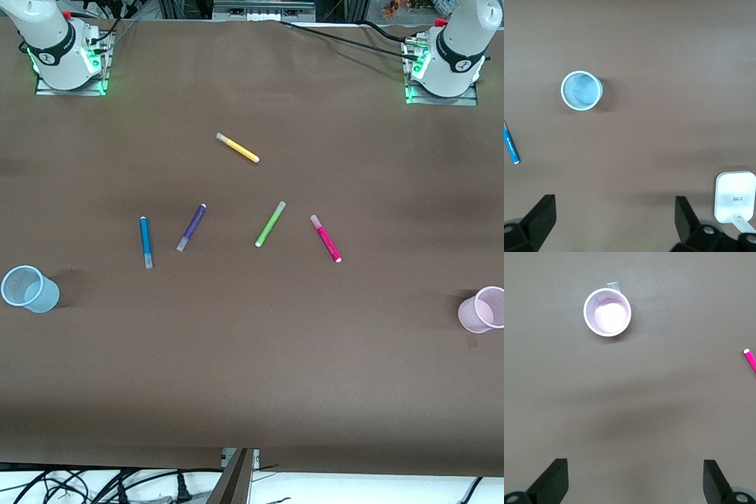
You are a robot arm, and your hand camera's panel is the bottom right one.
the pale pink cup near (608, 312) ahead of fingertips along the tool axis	37.8 centimeters
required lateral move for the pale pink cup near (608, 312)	left
